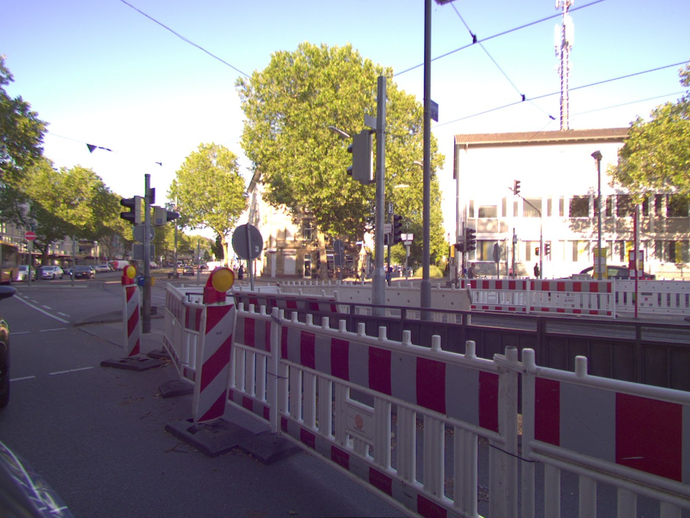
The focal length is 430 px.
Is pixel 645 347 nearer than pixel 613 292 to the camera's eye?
Yes

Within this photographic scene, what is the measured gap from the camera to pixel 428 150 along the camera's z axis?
4623 mm

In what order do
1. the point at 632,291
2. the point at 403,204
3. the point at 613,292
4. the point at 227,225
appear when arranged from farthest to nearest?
the point at 227,225, the point at 403,204, the point at 632,291, the point at 613,292

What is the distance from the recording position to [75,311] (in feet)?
47.8

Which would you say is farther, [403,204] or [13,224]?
[13,224]

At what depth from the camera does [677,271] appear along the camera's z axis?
111 feet

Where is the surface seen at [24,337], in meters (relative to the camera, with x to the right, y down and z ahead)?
(-6.54, 1.57, 9.14)

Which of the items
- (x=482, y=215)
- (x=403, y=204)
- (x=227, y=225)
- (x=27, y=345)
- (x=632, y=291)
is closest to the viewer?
(x=27, y=345)

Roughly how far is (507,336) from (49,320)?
1192 cm

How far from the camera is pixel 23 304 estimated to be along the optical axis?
56.8 ft

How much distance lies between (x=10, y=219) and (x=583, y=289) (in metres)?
74.8

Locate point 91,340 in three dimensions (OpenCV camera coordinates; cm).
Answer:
(-504, 157, 882)

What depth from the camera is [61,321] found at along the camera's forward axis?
11910mm

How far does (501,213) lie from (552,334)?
29415mm

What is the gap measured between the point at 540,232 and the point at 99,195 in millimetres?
68492

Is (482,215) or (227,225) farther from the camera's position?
(227,225)

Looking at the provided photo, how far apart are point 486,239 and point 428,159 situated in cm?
3474

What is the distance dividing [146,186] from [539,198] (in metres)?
34.3

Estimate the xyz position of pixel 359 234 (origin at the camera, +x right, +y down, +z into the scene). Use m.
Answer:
(1.75, -2.74, 50.07)

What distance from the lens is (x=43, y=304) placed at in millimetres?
17267

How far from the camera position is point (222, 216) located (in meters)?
61.6

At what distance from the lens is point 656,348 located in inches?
303

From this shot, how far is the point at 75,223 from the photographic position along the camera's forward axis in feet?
215
